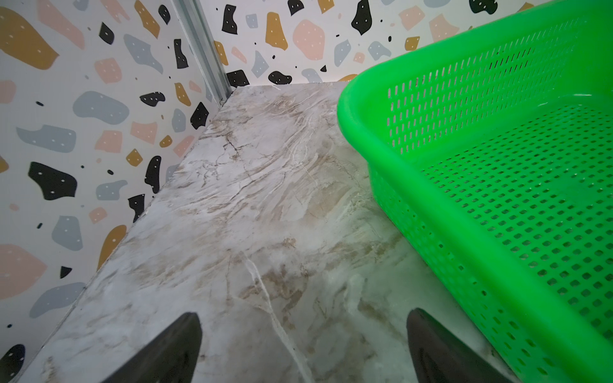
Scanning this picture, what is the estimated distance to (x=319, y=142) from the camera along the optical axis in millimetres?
292

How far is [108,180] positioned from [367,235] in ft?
1.07

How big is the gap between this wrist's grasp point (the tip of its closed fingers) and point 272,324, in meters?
0.08

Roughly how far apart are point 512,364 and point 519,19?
0.893ft

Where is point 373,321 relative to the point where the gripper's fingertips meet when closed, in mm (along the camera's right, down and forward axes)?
(51, 33, 61)

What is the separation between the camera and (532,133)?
239 millimetres

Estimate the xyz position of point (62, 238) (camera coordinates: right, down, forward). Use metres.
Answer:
(-0.267, 0.040, 0.237)

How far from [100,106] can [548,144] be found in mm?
515

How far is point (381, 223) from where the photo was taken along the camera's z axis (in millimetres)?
203

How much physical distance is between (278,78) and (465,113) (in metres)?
0.34

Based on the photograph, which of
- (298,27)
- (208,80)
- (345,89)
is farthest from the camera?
(208,80)

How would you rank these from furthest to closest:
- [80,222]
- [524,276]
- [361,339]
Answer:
[80,222]
[361,339]
[524,276]

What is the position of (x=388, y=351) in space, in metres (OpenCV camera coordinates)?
(0.057, 0.096, 0.144)

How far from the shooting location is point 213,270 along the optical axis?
0.649 feet

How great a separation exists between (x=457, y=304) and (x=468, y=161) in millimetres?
148

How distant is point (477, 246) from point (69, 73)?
1.280 feet

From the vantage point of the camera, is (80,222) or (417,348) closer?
(417,348)

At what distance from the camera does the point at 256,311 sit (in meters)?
0.17

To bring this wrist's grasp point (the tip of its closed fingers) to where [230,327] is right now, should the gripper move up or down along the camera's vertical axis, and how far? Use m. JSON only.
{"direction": "down", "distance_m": 0.043}

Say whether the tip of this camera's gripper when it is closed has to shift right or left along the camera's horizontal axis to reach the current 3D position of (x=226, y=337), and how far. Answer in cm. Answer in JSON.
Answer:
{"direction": "left", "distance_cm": 5.8}

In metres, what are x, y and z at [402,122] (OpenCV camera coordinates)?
(0.096, -0.069, 0.208)

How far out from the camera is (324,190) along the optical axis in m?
0.24

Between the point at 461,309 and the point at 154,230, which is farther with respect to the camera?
the point at 154,230

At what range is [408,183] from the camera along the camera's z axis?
0.11m

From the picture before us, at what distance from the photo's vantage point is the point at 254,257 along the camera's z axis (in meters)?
0.20

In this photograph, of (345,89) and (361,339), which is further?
(345,89)

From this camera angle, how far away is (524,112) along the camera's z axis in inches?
10.17
